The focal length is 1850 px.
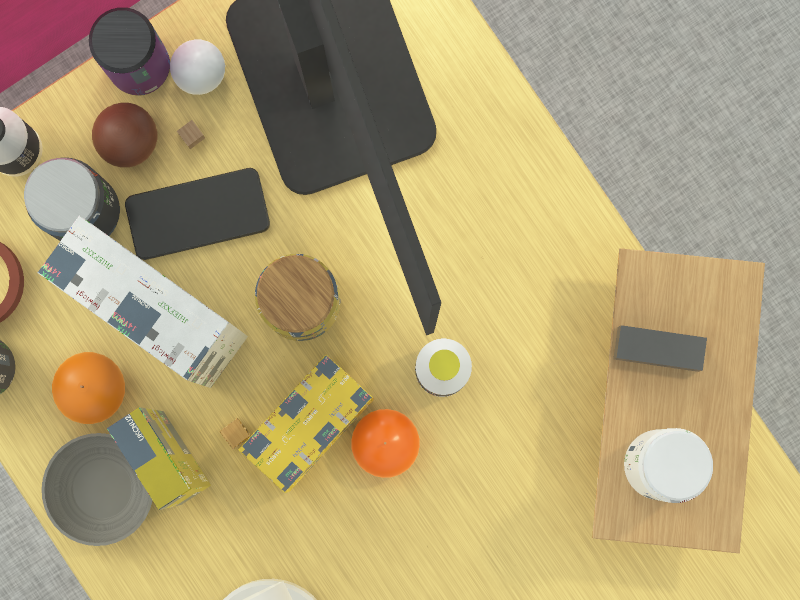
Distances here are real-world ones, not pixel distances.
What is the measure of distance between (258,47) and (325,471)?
17.58 inches

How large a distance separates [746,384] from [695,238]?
36.84 inches

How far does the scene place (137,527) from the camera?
1867mm

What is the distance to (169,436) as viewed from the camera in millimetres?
1820

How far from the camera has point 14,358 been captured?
1.915 metres

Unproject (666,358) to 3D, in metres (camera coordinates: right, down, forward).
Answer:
(0.255, 0.056, 1.773)

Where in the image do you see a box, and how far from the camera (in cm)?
(306,424), 183.3 cm

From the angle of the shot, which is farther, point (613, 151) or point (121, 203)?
point (613, 151)

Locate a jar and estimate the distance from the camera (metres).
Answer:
(668, 465), 1.658 metres

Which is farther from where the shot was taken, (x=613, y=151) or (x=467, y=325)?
(x=613, y=151)

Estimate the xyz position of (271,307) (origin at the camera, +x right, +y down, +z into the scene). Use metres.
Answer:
(-0.126, 0.007, 1.816)

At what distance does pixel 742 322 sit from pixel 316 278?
1.372 feet

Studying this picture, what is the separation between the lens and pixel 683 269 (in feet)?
5.928

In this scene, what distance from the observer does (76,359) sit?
186.0 cm

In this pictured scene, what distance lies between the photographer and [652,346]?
177.4cm

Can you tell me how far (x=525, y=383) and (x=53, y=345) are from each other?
49.0 cm

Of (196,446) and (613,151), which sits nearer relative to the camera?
(196,446)

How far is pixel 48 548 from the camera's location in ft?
8.785

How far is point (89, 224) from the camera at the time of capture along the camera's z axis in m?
1.715
